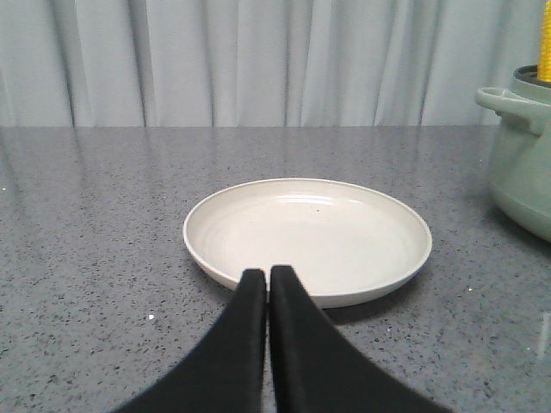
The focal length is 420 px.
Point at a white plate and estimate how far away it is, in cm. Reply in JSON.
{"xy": [307, 237], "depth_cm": 37.1}
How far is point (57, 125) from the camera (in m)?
0.749
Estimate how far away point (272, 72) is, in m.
0.720
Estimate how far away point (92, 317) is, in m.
0.284
